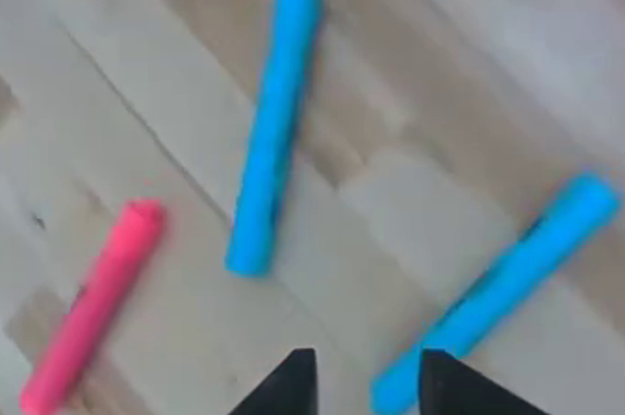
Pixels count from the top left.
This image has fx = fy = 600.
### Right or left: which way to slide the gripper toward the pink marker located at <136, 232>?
Easy: left.

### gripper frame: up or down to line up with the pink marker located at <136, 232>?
Move down.

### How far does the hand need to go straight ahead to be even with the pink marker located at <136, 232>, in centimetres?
15.7 cm forward.

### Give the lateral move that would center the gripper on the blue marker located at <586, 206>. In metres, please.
Roughly 0.085 m right.

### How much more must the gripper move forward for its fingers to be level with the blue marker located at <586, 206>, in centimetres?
Around 10.7 cm forward.

